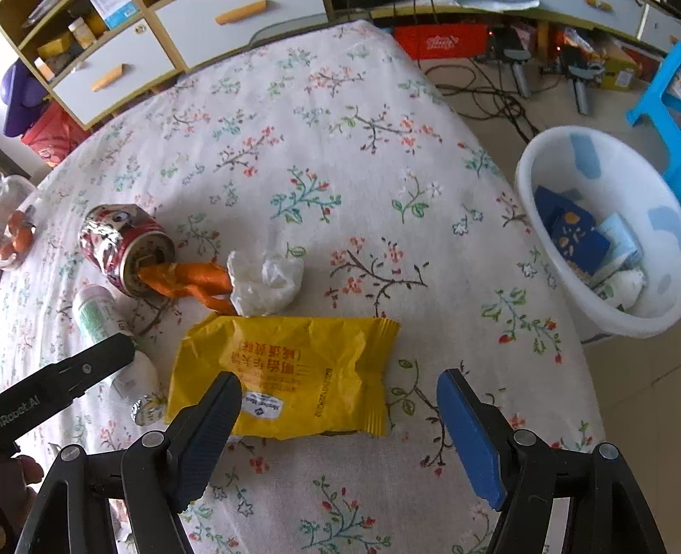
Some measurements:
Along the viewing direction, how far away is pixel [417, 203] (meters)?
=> 0.17 m
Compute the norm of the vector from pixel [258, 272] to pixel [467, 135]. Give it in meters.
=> 0.17 m
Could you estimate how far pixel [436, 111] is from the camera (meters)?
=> 0.19 m
